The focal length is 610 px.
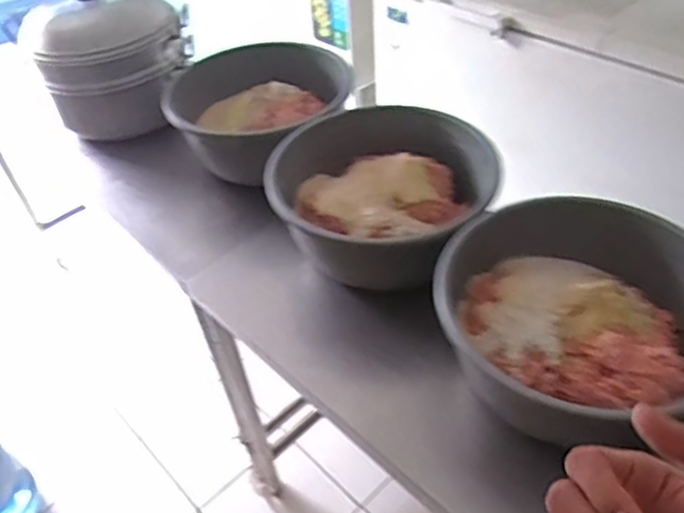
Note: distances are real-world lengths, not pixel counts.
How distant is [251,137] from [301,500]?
98.6 centimetres

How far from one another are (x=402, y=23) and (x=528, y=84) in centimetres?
44.6

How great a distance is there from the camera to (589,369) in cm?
77.0

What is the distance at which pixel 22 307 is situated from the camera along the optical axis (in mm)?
2179

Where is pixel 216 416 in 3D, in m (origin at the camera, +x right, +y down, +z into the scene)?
(-0.363, 0.461, 1.785)

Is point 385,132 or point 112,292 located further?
point 112,292

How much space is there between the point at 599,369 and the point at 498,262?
24.3 cm

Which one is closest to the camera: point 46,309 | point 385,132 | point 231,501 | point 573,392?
point 573,392

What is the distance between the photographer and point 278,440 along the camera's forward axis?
5.661ft

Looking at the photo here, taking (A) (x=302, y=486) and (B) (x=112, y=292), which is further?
(B) (x=112, y=292)

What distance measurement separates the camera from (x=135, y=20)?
131.7 centimetres

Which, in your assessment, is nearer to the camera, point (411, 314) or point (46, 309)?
point (411, 314)

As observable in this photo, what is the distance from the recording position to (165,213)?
122.2cm

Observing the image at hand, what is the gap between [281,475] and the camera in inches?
65.79

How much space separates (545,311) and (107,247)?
186.2 centimetres

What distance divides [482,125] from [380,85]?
39.4cm

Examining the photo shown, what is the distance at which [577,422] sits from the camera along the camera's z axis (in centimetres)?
67.0

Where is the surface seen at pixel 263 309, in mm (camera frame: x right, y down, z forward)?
(-130, 87, 1017)

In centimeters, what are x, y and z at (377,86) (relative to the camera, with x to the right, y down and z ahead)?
(12.8, -60.9, 220.1)

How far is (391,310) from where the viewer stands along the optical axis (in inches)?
37.00

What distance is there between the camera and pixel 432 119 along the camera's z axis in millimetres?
1087

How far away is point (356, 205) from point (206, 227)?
1.008 ft

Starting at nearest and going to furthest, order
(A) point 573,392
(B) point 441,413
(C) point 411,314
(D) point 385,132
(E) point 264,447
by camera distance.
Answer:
1. (A) point 573,392
2. (B) point 441,413
3. (C) point 411,314
4. (D) point 385,132
5. (E) point 264,447
